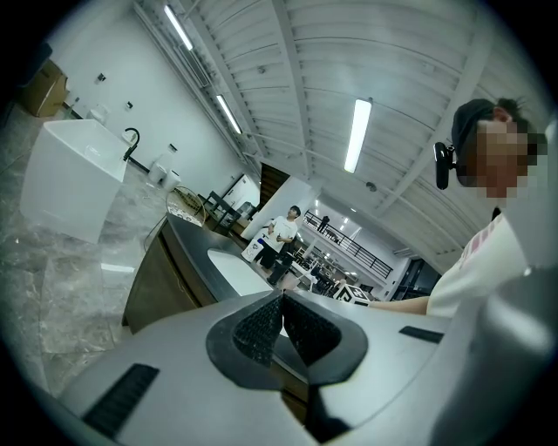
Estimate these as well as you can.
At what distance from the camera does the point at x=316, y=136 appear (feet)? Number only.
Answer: 7.0
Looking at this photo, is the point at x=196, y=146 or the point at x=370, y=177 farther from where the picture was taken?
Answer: point at x=196, y=146
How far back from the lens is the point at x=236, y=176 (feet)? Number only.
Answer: 16.3
